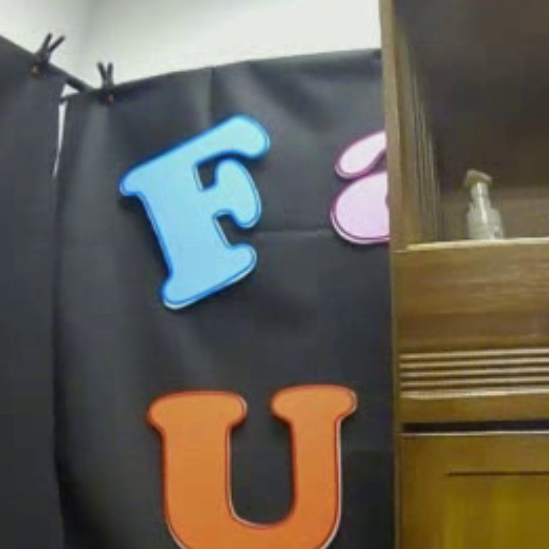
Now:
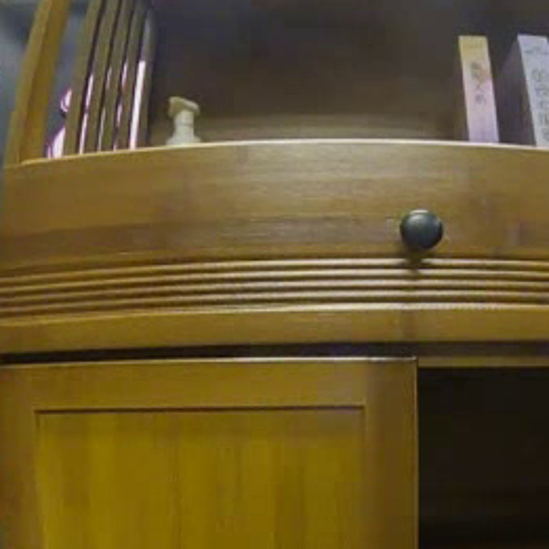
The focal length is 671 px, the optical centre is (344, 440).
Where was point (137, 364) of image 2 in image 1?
[542, 434]
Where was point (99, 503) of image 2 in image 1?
out of view
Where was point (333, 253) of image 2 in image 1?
out of view
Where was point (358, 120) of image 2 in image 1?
out of view
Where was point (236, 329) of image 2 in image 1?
out of view
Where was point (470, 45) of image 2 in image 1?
out of view
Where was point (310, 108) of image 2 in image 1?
out of view
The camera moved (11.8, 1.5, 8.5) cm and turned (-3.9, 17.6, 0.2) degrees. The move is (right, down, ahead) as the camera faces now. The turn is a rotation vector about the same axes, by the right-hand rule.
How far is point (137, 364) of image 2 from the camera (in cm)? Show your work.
Match in image 1: (542, 434)
Lens distortion: too large to triangulate
Depth ≈ 38.8 cm
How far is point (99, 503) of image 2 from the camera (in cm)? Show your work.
Match in image 1: out of view, so can't triangulate
Depth ≈ 39.9 cm
